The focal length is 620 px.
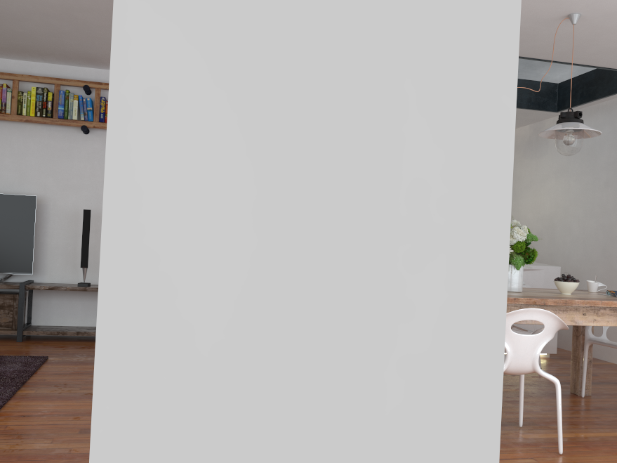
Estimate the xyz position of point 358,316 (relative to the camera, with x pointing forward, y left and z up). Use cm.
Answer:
(119, -10, -16)

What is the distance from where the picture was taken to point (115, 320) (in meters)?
1.09

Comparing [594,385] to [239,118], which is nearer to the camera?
[239,118]

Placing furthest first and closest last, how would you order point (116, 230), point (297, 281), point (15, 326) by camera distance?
point (15, 326)
point (297, 281)
point (116, 230)

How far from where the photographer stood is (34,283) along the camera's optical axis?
559cm

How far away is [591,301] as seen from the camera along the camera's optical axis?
3440mm

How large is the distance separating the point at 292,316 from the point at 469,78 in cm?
59

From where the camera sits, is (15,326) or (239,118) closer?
(239,118)

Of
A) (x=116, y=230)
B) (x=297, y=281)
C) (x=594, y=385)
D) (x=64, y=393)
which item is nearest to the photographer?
(x=116, y=230)

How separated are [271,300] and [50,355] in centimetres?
423

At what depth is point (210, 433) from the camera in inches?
44.3

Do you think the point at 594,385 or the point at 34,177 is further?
the point at 34,177

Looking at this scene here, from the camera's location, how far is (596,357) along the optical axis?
19.8 ft

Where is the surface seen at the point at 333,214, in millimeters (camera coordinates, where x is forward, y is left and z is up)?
(1182, -47, 32)

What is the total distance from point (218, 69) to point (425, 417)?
77cm

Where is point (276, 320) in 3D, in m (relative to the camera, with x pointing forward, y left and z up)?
(1.15, 0.06, -0.16)

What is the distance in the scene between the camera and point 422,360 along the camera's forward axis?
4.01 ft

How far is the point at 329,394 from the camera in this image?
3.86ft

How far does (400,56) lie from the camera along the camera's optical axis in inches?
47.8

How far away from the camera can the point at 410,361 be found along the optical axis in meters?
1.21

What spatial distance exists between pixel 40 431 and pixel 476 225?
101 inches

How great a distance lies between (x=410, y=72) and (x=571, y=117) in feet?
10.1

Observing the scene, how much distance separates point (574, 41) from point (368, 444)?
13.6ft
